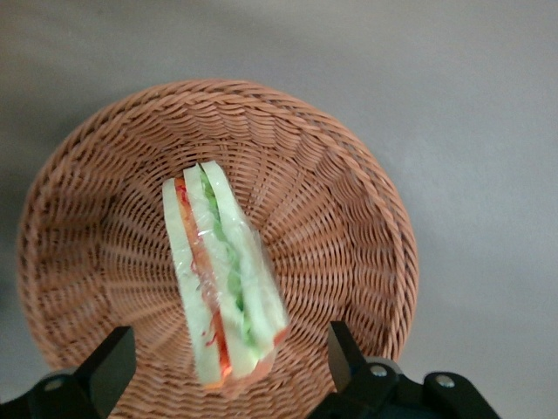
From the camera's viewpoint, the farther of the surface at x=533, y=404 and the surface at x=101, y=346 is the surface at x=533, y=404.
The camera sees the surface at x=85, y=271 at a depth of 283 millimeters.
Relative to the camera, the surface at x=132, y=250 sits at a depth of 285 millimeters.
